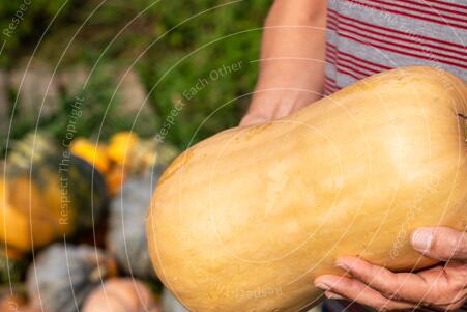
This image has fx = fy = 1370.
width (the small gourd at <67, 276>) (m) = 0.14
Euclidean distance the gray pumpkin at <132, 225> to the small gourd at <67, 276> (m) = 0.15
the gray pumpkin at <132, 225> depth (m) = 2.16
